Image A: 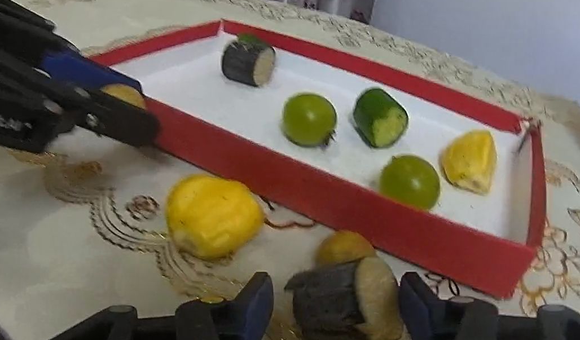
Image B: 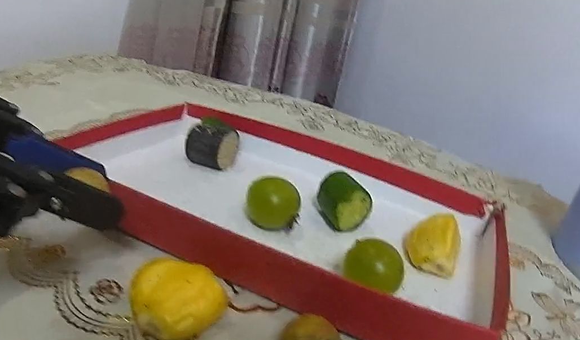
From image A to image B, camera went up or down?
Up.

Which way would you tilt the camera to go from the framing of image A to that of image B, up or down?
Up.

